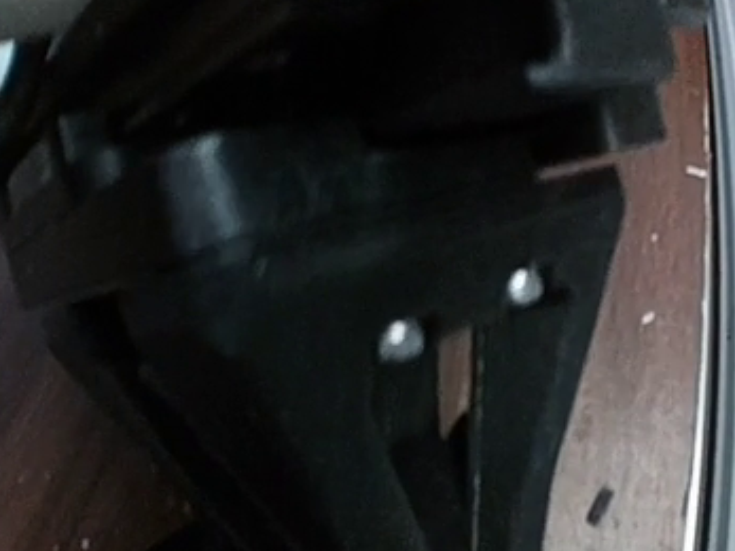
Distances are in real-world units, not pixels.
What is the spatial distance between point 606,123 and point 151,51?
4.9 cm

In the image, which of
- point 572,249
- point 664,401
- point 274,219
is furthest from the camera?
point 664,401

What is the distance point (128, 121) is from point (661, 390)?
0.412 feet

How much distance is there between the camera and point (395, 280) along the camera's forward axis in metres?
0.065

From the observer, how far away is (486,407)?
0.291 feet

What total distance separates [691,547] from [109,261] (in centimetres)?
12.1

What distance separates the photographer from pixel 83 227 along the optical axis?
0.070 metres

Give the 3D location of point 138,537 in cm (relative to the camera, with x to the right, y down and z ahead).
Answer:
(-4.5, 5.0, 12.8)

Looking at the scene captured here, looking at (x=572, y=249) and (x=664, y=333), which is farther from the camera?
(x=664, y=333)

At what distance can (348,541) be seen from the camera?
0.070 m

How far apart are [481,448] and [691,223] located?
0.120 meters

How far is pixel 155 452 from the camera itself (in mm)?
95

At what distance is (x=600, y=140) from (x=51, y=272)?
67 millimetres

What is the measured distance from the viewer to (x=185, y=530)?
12.7cm

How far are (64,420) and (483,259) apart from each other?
10.9 centimetres

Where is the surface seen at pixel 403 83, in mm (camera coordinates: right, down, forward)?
(3, -16, 59)

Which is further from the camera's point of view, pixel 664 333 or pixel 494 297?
pixel 664 333

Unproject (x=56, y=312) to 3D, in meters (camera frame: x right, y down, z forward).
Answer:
(-0.042, 0.005, 0.091)

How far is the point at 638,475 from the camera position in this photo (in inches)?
5.31

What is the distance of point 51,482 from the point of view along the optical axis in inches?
5.28

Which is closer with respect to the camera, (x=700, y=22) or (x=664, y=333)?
(x=700, y=22)

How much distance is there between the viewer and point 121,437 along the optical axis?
0.141 meters

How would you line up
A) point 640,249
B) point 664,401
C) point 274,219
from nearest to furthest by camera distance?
point 274,219 → point 664,401 → point 640,249
